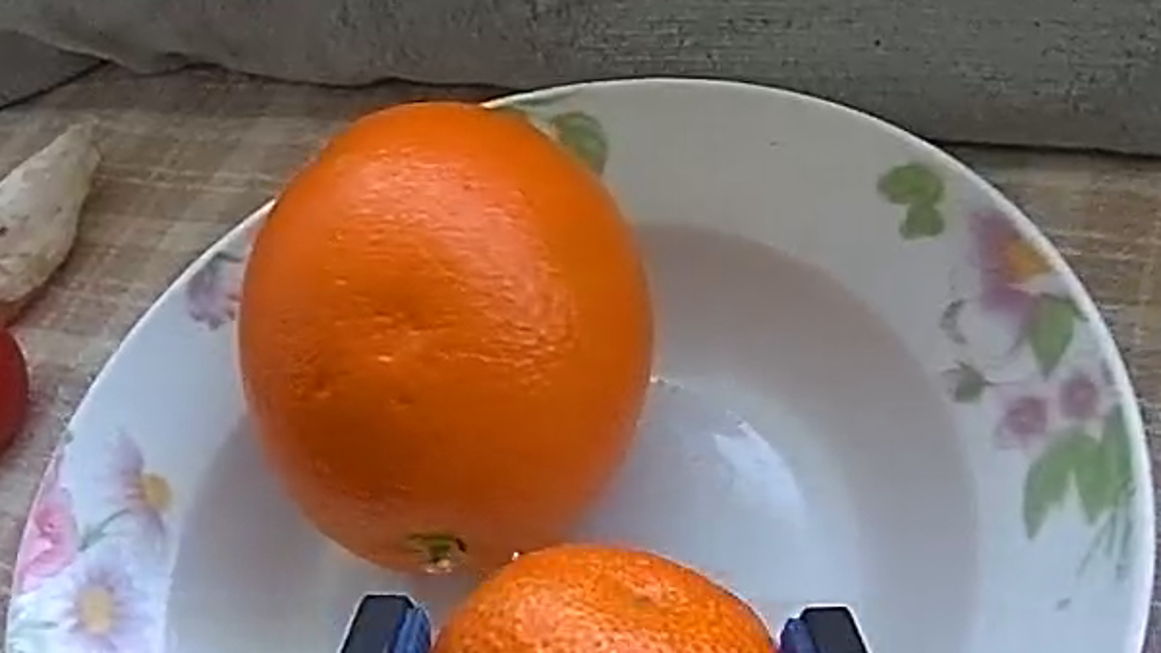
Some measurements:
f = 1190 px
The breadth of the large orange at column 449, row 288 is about 6.2 cm.
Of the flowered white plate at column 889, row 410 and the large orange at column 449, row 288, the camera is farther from the flowered white plate.
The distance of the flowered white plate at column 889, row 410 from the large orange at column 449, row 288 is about 7.4 cm.
